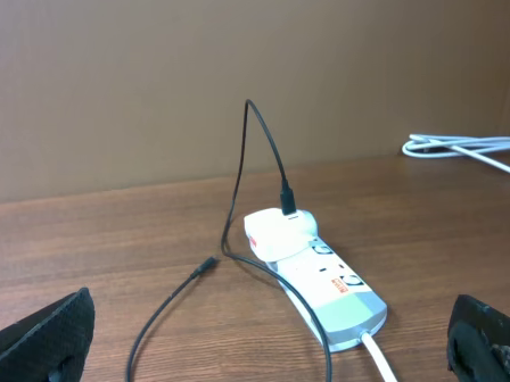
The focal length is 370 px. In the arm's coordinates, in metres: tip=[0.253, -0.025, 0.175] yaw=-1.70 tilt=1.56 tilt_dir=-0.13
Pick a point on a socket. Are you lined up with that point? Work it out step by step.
Socket: pixel (318, 279)
Going straight down, the gripper lands: below the image
Error right in the image ≈ 0.030 m
Error up in the image ≈ 0.197 m
Image right, in the arm's axes = (cos(yaw), sin(yaw)) = (cos(-1.70), sin(-1.70)) = (-0.129, -0.992)
Image up, in the arm's axes = (-sin(yaw), cos(yaw)) = (0.992, -0.129)
Move = error right × image right + error up × image up = 0.030 × (-0.129, -0.992) + 0.197 × (0.992, -0.129) = (0.192, -0.055) m
New position = tip + move = (0.253, -0.025) + (0.192, -0.055) = (0.445, -0.080) m
Distance to move = √(0.192² + (-0.055)²) = 0.200 m
Lined up (within 0.02 m)? 0.200 ≥ 0.02, so no
